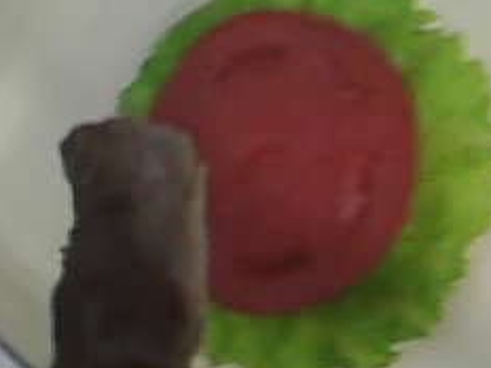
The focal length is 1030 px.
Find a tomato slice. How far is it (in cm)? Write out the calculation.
Position in the image: (297, 113)
Endpoints: (251, 13), (342, 288)
Apparent size = √((342 - 251)² + (288 - 13)²) = 290 px
Physical size ≈ 7.9 cm
Depth = focal length · physical size / apparent size = 1030 · 7.9 / 290 = 28.1 cm
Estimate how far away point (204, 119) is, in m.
0.289
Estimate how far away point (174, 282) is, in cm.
10.7
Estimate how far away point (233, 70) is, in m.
0.283
